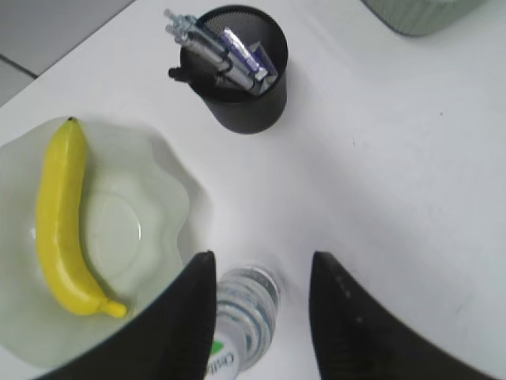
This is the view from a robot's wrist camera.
Query: What is the distance that the fingertips are from the blue-and-white eraser near (251, 59)?
A: 23.5 centimeters
B: 40.6 centimeters
Result: A
Query: How far do the fingertips need to slide left or right to match up with the bottle near (247, 313)?
Result: Left: 0.7 centimeters.
Query: How far ahead of the fingertips is the bottle near (247, 313), measured along the gripper's pointing direction?
A: 18.9 centimeters
B: 9.1 centimeters
Result: B
Query: From the hand camera, give the bottle near (247, 313)'s vertical offset from the gripper centerline.
A: up: 8.6 centimeters
B: down: 8.6 centimeters
Result: B
